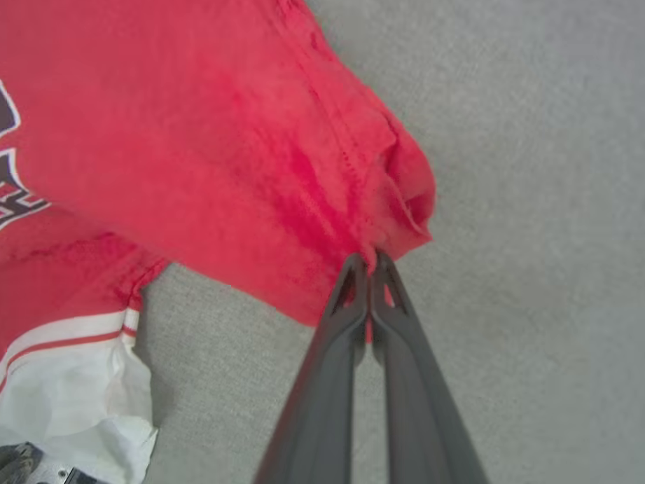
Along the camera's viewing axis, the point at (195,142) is 19.7 cm out.
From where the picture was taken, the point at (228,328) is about 21.4 cm away.
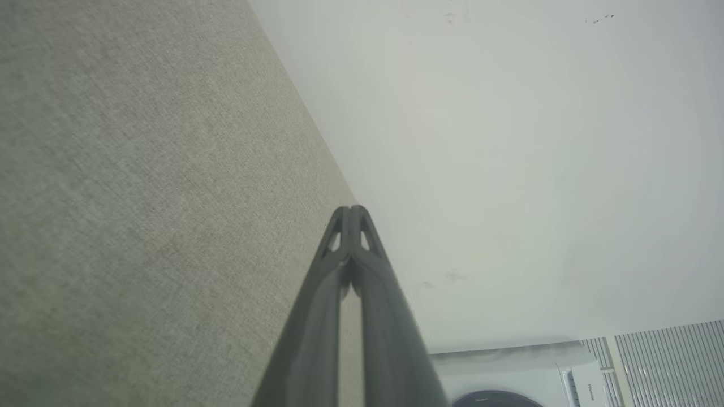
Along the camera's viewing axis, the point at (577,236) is 75.1 cm out.
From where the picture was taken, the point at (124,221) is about 13.5 cm away.
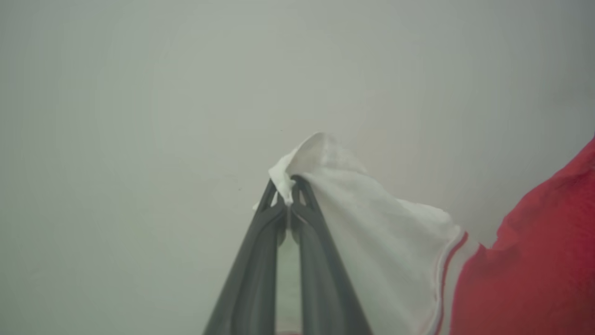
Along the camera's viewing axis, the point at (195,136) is 34.6 cm out.
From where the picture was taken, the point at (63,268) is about 30.6 cm away.
